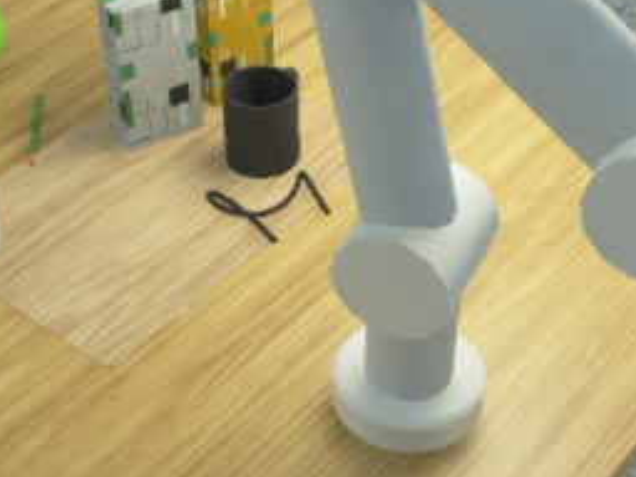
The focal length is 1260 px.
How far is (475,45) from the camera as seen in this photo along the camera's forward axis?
744 mm

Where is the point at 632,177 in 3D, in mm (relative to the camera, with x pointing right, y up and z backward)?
(173, 34, -712)

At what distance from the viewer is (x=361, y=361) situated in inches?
39.89

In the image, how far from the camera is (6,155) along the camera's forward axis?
128.7cm

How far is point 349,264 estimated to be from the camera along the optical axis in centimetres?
89.4

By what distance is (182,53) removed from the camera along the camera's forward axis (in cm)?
124.9

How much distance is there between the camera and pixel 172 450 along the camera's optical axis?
3.238 ft

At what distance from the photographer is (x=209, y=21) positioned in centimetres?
127.5

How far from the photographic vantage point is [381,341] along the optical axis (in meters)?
0.953

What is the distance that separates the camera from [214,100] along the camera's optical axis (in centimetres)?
133.8
